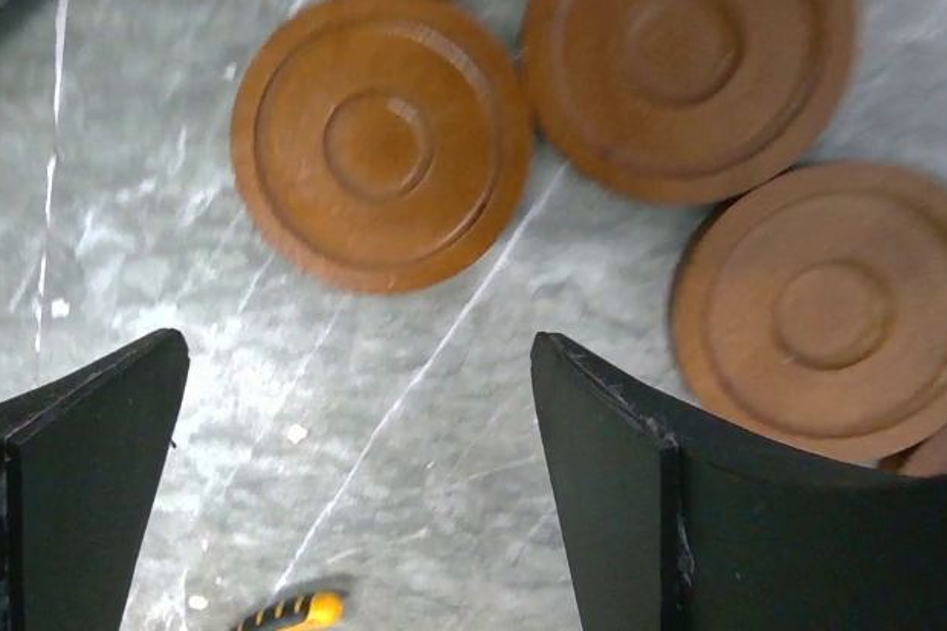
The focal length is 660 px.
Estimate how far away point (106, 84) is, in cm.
25.8
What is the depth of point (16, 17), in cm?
25.8
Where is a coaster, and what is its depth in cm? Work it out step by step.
Pixel: (382, 127)
Edge pixels: (232, 141), (532, 141)
Apparent size = 532 - 232 = 300 px
Physical size: about 10.9 cm
Distance from the camera = focal length * physical size / apparent size = 660 * 10.9 / 300 = 24.0 cm
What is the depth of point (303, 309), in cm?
26.4
